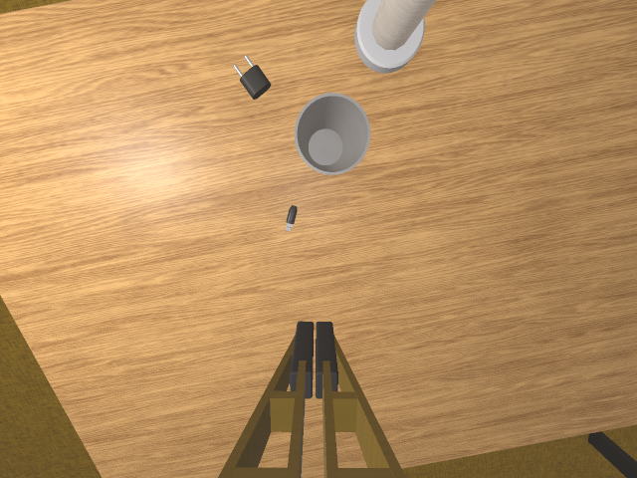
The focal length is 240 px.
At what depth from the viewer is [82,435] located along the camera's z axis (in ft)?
1.554

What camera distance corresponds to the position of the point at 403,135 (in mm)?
367

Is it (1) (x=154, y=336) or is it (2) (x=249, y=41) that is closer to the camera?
(2) (x=249, y=41)

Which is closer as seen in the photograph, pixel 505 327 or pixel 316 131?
pixel 316 131

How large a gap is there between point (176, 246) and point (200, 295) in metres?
0.091

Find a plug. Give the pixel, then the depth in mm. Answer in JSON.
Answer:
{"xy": [291, 217], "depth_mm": 378}

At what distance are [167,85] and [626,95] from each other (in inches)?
26.53

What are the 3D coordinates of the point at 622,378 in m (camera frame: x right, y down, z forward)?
(0.623, 0.286, 0.499)

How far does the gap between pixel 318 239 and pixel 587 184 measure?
44.8cm

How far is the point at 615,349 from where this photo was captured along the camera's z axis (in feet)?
1.575

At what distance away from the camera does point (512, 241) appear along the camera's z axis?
1.365ft

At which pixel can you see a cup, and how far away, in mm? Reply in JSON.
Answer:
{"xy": [332, 133], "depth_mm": 358}

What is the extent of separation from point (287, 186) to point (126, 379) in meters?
0.461

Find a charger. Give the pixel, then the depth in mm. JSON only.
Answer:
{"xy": [254, 80], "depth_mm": 325}

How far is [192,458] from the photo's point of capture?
50.0 cm

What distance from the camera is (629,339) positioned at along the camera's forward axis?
47.6 cm

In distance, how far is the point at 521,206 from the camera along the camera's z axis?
0.402m

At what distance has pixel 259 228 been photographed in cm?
39.1

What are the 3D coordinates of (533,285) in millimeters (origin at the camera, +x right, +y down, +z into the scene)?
(387, 83, 438)
